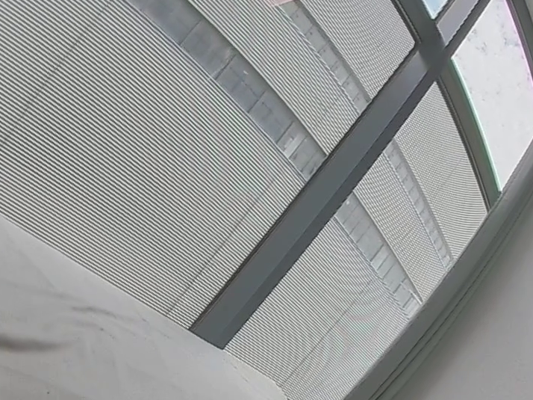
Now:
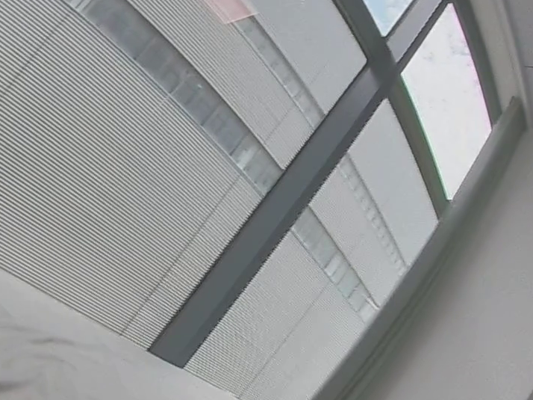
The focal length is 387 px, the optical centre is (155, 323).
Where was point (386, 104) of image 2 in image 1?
[435, 90]
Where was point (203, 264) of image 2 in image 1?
[245, 248]
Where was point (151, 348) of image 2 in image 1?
[191, 328]
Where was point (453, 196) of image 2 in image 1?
[503, 189]
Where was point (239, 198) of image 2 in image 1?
[283, 185]
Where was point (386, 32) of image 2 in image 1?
[435, 15]
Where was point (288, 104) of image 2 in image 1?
[335, 91]
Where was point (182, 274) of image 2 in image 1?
[224, 258]
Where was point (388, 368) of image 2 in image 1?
[431, 365]
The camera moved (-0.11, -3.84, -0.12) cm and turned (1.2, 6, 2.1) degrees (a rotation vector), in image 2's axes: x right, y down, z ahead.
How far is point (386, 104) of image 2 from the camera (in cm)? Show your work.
In image 1: (435, 90)
Lens distortion: too large to triangulate
Depth by eye: about 145.4 cm
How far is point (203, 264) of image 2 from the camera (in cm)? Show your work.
In image 1: (245, 248)
Lens distortion: small
Corrected for the turn = (245, 248) rotated by (-1.2, -6, -2.1) degrees = (200, 255)
Shift in y = 255 - 264 = -9 px, too small to triangulate
Depth by eye: about 152.2 cm
